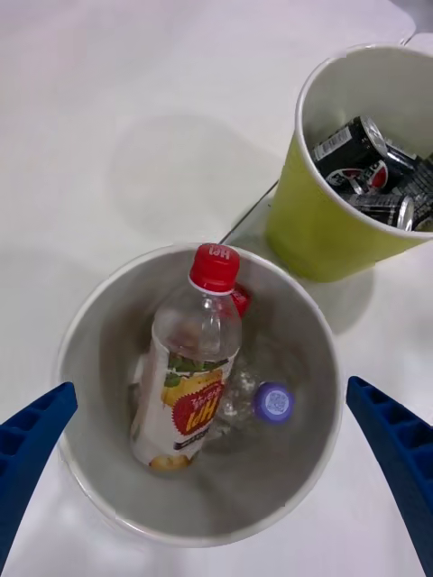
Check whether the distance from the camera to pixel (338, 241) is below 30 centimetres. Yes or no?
no
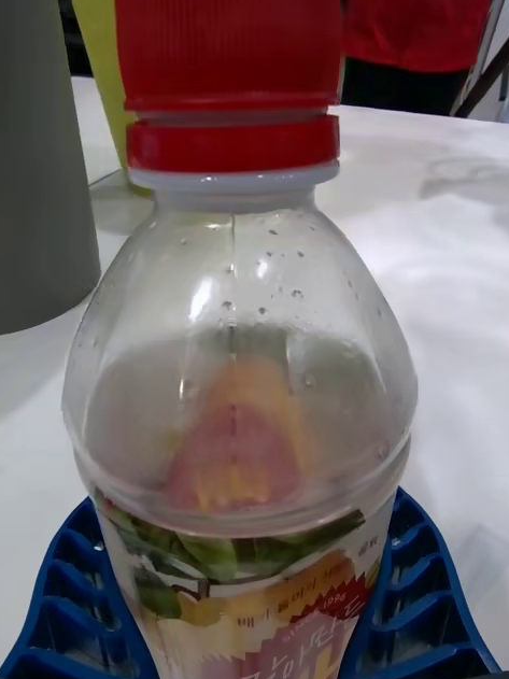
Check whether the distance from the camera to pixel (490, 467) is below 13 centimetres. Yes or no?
no
